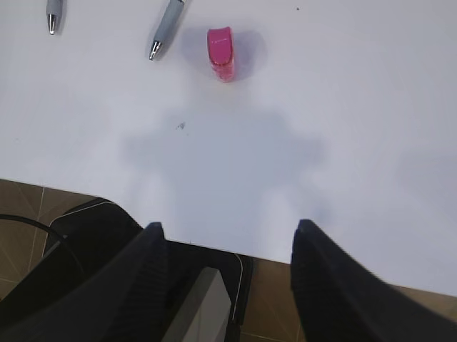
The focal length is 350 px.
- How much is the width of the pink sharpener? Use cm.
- 1.8cm.
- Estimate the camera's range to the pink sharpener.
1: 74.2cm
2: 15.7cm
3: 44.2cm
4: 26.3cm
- 4
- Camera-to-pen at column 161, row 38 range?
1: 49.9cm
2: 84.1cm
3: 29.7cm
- 3
